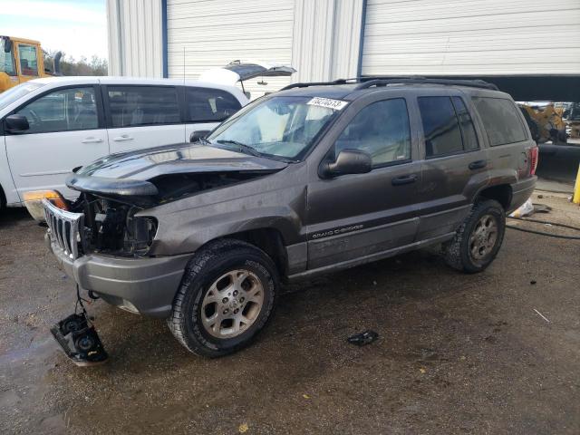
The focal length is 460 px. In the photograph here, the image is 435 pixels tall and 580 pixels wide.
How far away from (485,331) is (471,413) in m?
1.12

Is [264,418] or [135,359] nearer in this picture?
[264,418]

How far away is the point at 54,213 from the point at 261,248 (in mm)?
1392

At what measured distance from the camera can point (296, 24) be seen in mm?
11438

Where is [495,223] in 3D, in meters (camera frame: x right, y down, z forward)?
(2.15, 0.06, 4.82)

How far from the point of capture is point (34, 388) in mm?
2738

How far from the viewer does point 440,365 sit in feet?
10.2

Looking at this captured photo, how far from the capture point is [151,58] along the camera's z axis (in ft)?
48.1

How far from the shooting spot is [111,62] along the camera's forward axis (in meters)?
15.5

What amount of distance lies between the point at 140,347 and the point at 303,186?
160 cm

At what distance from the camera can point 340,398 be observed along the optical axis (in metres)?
2.74

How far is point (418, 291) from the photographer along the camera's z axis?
14.3 ft

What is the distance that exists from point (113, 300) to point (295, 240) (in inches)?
49.4

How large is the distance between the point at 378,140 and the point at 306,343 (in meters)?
1.68

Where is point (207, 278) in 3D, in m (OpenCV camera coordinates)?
(-0.52, 0.38, 2.89)

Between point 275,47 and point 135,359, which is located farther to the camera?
point 275,47

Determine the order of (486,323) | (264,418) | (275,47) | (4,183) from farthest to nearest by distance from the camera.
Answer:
(275,47) → (4,183) → (486,323) → (264,418)

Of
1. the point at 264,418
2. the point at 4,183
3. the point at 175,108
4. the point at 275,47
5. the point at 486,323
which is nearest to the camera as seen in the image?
the point at 264,418

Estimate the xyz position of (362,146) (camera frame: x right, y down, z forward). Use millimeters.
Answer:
(558, -551, 3568)

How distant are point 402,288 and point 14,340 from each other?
10.6ft

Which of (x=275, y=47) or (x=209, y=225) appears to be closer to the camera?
(x=209, y=225)

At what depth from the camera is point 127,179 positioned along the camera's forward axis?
2.76 m

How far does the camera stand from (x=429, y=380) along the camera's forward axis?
2953mm
